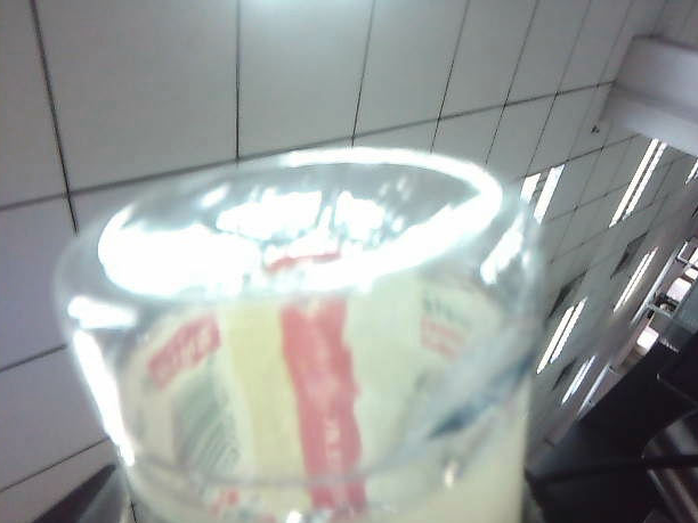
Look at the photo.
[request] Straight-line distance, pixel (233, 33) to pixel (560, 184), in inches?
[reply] Approximately 113.4 inches.
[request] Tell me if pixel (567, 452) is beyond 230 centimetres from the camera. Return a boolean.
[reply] False
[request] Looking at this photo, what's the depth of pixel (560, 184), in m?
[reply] Its depth is about 3.620 metres.
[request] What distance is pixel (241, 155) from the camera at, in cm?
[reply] Its depth is about 158.1 centimetres.
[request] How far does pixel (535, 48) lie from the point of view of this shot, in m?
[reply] That's 2.570 metres.
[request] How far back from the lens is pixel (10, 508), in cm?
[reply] That's 161.0 centimetres.
